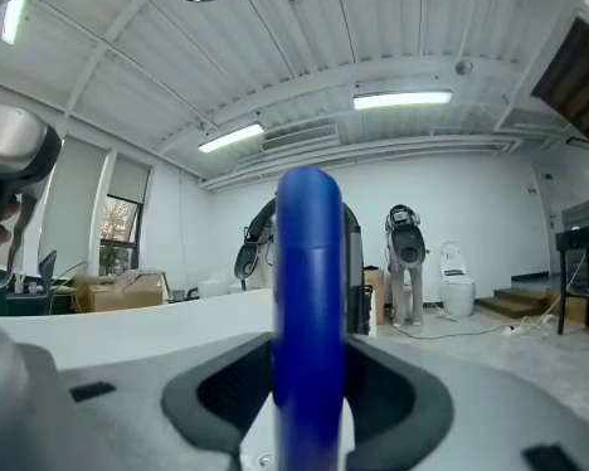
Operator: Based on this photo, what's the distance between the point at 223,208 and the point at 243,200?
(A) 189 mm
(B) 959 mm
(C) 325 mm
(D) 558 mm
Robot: (D) 558 mm
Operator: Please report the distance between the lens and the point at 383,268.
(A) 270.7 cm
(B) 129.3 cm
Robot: (A) 270.7 cm
